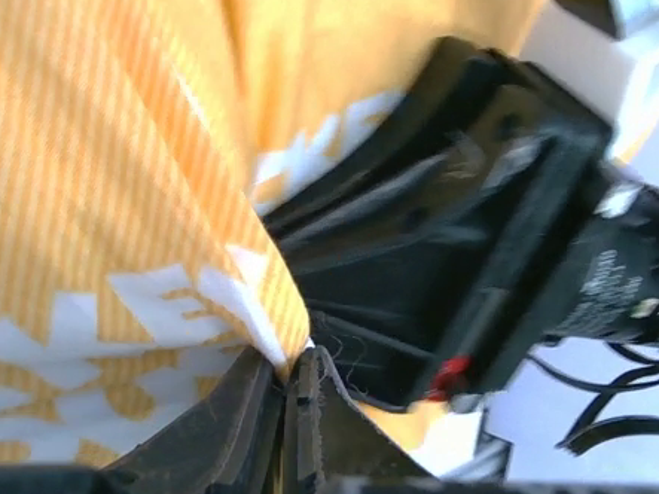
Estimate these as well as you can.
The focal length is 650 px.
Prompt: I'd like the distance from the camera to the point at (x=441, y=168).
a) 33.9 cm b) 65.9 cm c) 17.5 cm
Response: c)

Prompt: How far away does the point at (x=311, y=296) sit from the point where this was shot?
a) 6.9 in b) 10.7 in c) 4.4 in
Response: a)

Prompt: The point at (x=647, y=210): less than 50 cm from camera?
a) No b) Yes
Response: b)

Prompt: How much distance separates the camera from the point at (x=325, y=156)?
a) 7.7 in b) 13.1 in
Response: a)

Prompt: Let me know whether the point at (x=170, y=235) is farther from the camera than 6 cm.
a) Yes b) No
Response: a)

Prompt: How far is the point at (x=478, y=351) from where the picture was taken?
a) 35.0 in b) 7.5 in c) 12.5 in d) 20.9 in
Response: b)

